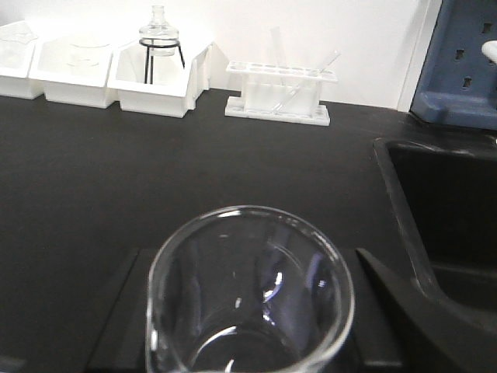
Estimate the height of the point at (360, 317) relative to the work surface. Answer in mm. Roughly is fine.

approx. 236 mm

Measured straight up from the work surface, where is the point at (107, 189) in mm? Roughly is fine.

approx. 0 mm

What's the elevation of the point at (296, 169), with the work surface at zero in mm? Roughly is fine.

approx. 0 mm

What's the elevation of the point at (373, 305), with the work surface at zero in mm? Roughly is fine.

approx. 235 mm

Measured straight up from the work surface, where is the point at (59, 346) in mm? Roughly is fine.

approx. 239 mm

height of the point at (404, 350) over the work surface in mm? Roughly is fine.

approx. 238 mm

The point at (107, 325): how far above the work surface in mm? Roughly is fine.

approx. 237 mm

